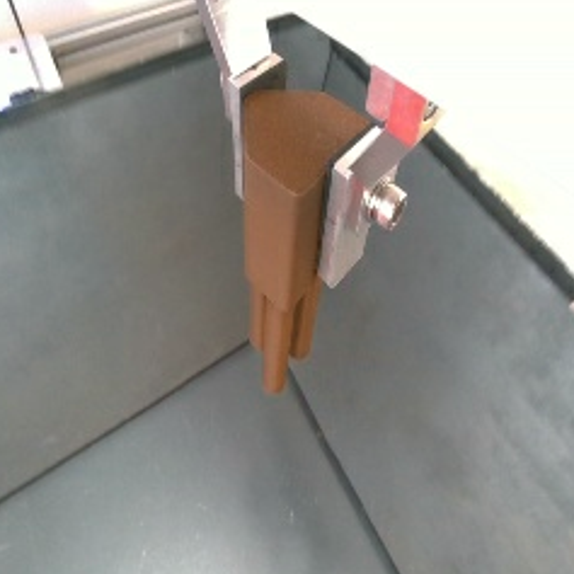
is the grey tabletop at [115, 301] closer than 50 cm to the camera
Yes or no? Yes
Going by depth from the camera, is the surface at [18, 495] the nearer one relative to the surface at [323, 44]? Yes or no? Yes
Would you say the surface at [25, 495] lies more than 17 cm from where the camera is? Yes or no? Yes
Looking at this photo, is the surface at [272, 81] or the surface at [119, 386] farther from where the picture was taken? The surface at [119, 386]
